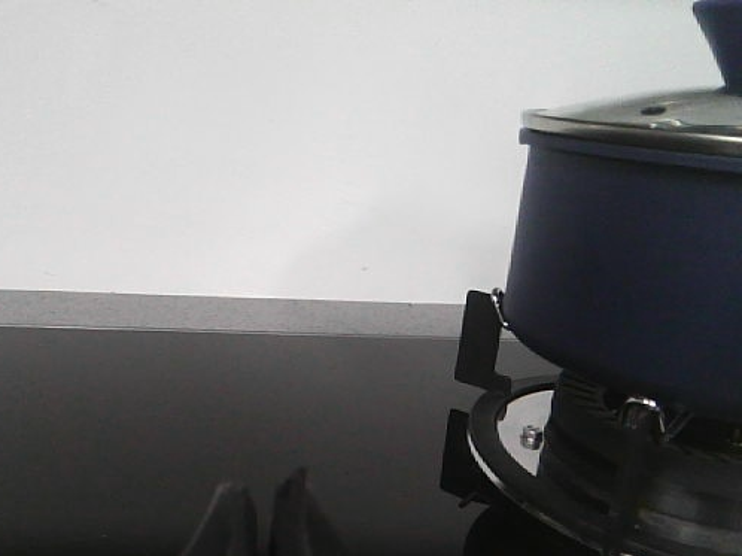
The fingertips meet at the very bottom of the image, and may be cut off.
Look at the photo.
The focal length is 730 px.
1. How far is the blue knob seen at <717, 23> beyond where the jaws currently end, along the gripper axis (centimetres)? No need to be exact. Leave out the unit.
19
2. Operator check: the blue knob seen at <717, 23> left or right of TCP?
right
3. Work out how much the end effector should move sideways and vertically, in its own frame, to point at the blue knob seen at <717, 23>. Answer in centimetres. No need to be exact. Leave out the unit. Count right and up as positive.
(17, 8)
